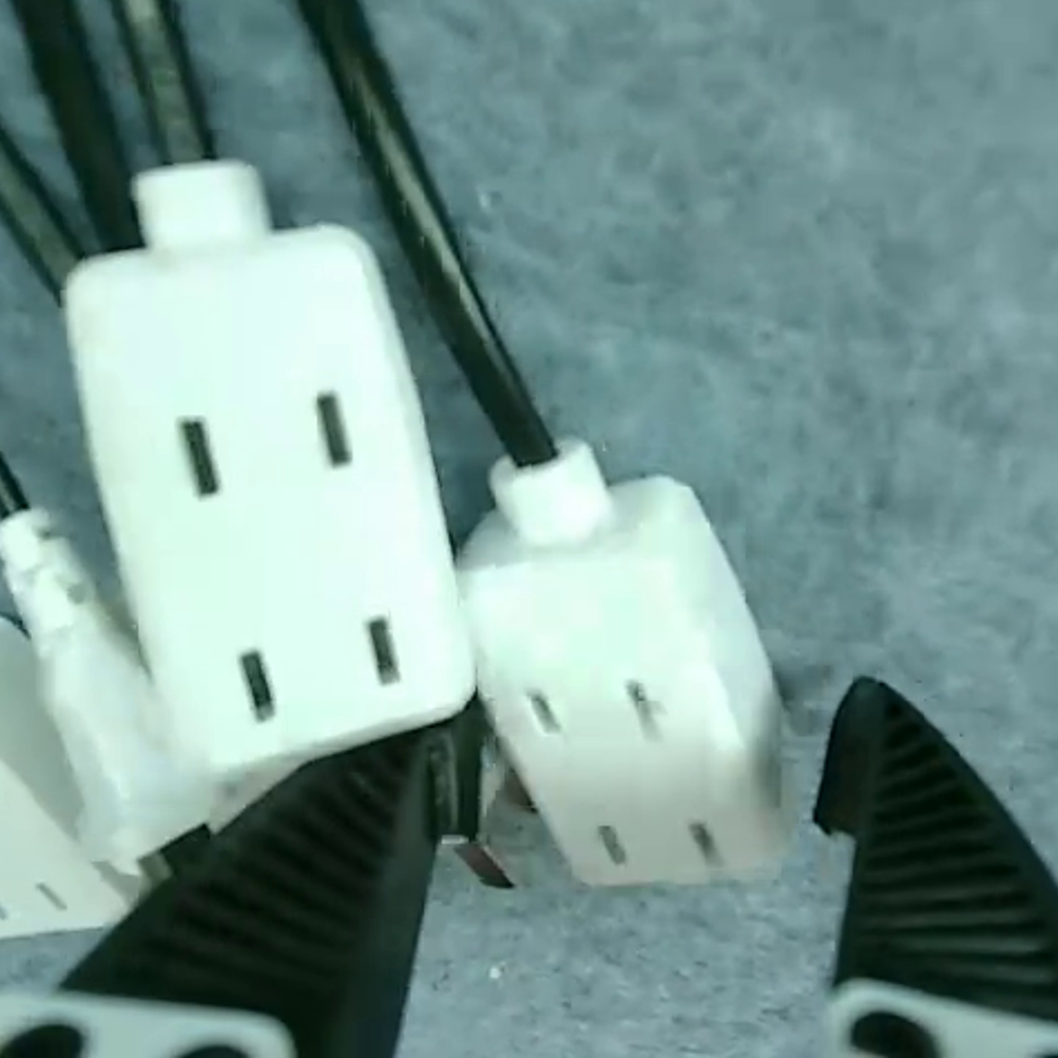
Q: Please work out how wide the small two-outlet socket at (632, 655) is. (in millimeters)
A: around 34 mm
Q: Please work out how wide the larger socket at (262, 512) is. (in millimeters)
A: around 31 mm
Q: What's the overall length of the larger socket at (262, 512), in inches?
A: around 2.3 in
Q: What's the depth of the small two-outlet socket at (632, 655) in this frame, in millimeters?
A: around 108 mm
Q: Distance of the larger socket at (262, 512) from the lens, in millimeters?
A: around 96 mm
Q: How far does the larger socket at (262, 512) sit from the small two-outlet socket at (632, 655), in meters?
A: around 0.041 m
